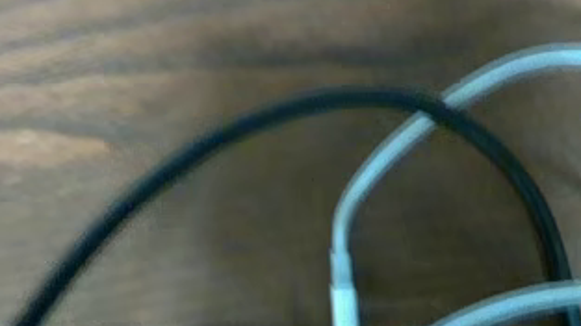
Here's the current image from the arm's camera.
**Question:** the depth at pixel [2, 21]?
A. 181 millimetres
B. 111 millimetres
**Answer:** A. 181 millimetres

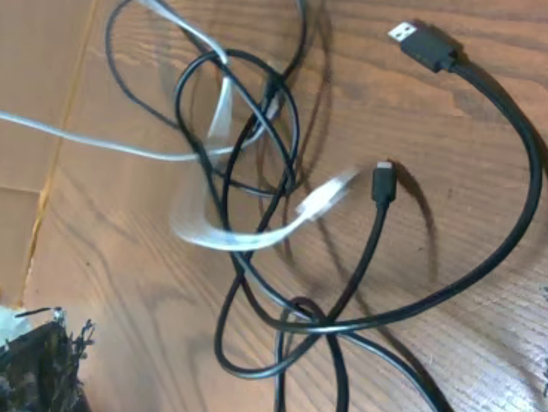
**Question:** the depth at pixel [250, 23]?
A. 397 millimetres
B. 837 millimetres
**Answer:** A. 397 millimetres

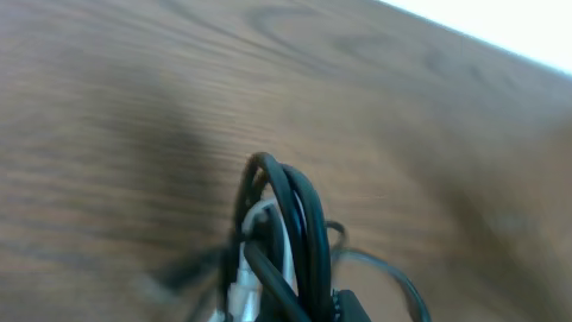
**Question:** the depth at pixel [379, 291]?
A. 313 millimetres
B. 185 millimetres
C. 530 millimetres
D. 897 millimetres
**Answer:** A. 313 millimetres

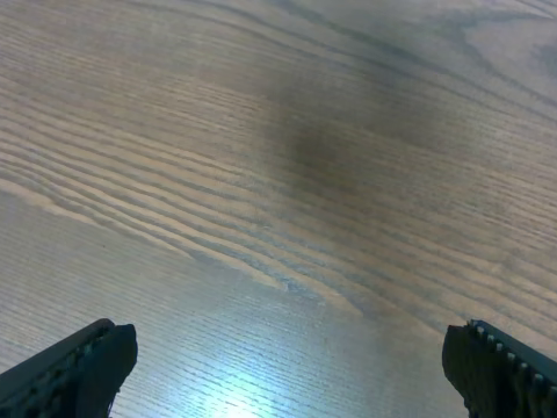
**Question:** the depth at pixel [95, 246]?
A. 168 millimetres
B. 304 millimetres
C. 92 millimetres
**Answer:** B. 304 millimetres

